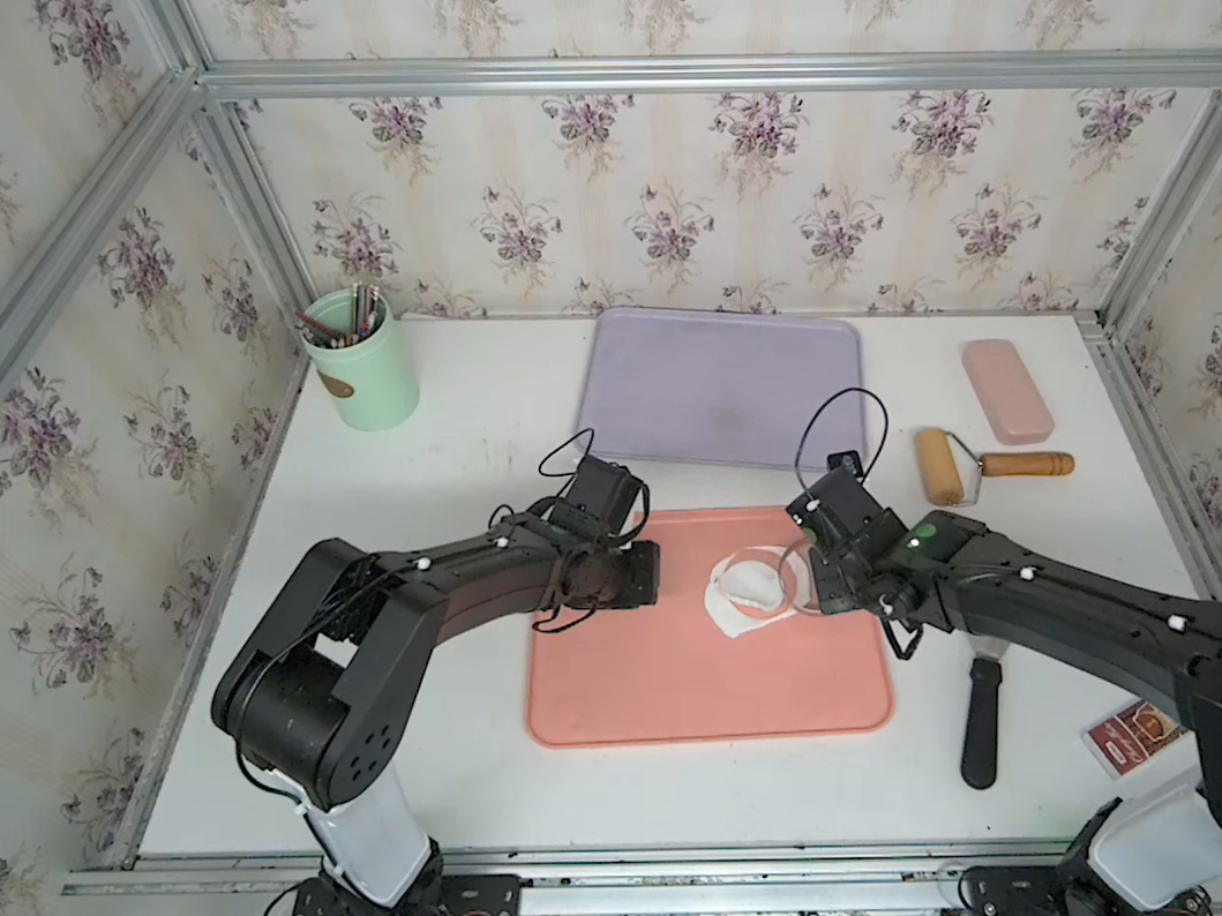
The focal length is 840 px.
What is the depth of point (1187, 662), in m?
0.46
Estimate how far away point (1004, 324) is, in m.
1.25
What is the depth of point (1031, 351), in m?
1.20
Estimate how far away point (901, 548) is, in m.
0.64
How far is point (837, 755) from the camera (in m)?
0.84
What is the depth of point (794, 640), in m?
0.92
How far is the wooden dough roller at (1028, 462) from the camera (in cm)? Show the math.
Edge pixels: (981, 462), (1074, 462)
Actual span ≈ 11.3 cm
Span in pixels = 1074 - 981 = 93 px
Depth = focal length × actual span / span in pixels = 840 × 11.3 / 93 = 102.1 cm
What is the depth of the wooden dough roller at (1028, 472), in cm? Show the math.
Edge pixels: (983, 473), (1074, 472)
Actual span ≈ 11.3 cm
Span in pixels = √((1074 - 983)² + (473 - 472)²) = 91 px
Depth = focal length × actual span / span in pixels = 840 × 11.3 / 91 = 104.3 cm
